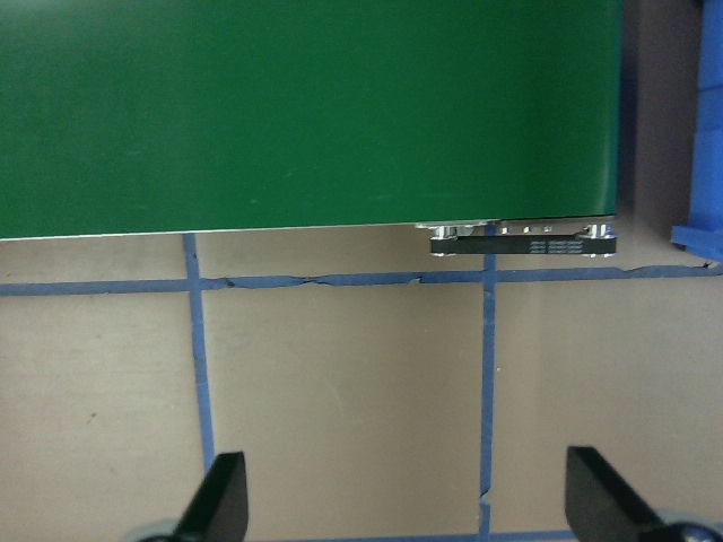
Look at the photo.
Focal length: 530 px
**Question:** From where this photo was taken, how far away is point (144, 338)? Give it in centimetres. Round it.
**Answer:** 43

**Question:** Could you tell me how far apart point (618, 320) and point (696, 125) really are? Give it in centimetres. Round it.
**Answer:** 16

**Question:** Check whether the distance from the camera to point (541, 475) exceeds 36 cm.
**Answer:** Yes

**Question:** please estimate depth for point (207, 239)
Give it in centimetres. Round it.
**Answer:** 41

